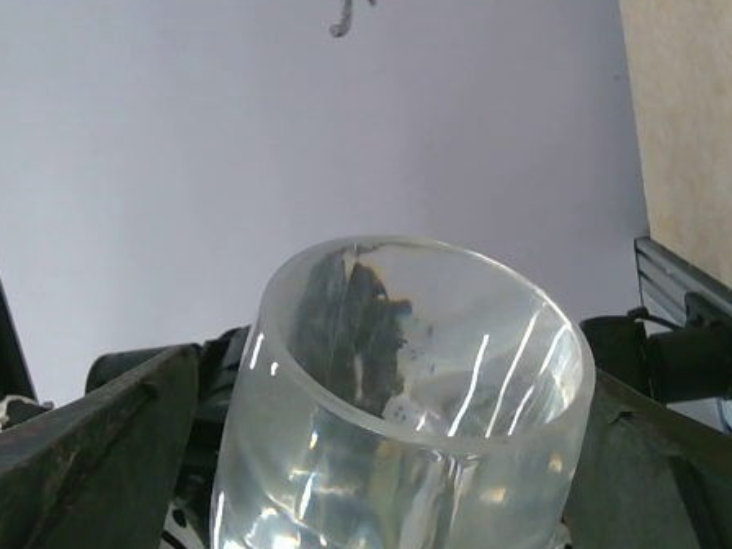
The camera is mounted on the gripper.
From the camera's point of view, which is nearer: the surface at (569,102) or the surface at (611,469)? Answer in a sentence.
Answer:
The nearer one is the surface at (611,469).
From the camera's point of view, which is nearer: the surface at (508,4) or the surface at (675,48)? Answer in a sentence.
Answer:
The nearer one is the surface at (675,48).
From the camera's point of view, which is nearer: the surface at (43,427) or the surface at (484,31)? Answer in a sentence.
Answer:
The nearer one is the surface at (43,427).
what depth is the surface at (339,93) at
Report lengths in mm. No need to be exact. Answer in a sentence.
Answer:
I'd estimate 837 mm.
